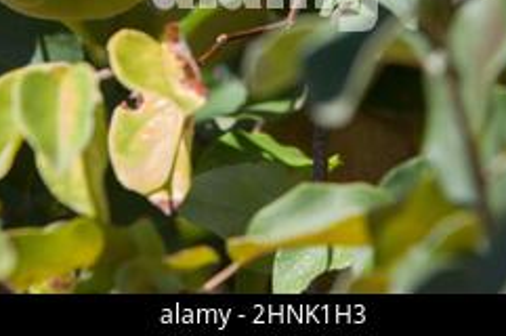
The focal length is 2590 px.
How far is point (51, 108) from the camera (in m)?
0.699
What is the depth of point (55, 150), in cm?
68.9
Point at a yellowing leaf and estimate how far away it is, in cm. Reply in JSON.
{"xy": [154, 118], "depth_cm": 77.8}
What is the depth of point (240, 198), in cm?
85.5
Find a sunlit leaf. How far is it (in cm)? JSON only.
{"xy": [309, 219], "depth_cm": 69.5}
